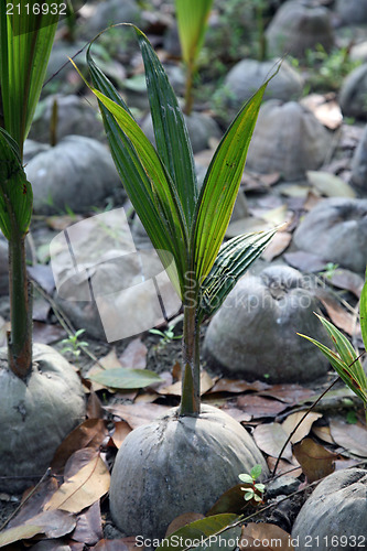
Along the camera's viewing axis, the cracked dry leaf near 82,488 is 5.0 feet out.
In the real scene, the coconut seedling near 202,283 and the cracked dry leaf near 82,488 are separated by 1.2 feet, point to point.
In camera coordinates, pixel 248,322 has a depth of 5.7 feet.
Relative to the camera, the brown coconut shell near 177,468 sits at a depth of 4.6 feet.
